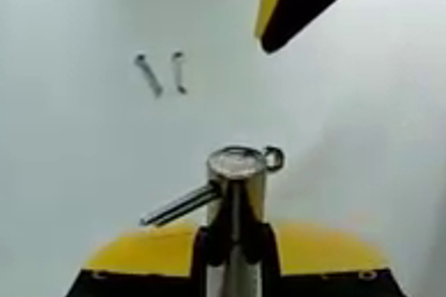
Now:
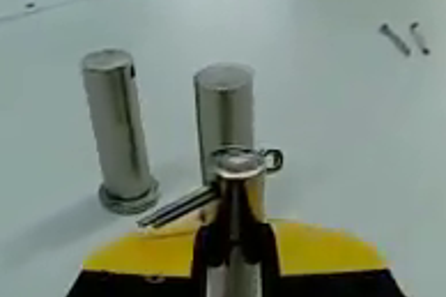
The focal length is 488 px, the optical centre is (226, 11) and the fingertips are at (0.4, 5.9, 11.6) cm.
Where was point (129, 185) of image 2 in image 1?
out of view
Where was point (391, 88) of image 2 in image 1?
[135, 133]
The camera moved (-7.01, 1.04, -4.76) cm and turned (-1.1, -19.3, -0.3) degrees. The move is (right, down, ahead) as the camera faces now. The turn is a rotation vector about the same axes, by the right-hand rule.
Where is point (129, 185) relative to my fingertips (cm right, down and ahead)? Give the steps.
In image 1: out of view, so can't triangulate
Depth ≈ 18.3 cm
Right of the camera ≈ -3.9 cm
Down from the camera ≈ 6.9 cm
Offset = (right, down, depth) − fingertips = (-3.9, 6.9, 18.3) − (0.4, 5.9, 11.6) = (-4.3, 1.0, 6.7) cm
Would closing now pinch that exact spot? no
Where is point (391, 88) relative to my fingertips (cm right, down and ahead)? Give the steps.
In image 1: (135, 133)
Lens distortion: too large to triangulate
Depth ≈ 27.6 cm
Right of the camera ≈ 9.8 cm
Down from the camera ≈ 4.6 cm
Offset = (right, down, depth) − fingertips = (9.8, 4.6, 27.6) − (0.4, 5.9, 11.6) = (9.4, -1.3, 16.0) cm
Would closing now pinch that exact spot? no
